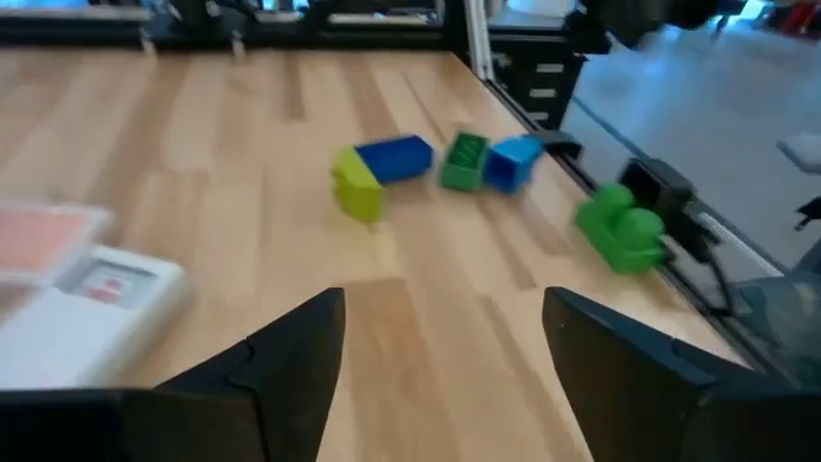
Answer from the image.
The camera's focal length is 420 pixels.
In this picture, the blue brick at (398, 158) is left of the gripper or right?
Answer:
left
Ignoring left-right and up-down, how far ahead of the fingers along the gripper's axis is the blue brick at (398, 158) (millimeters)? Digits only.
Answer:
249
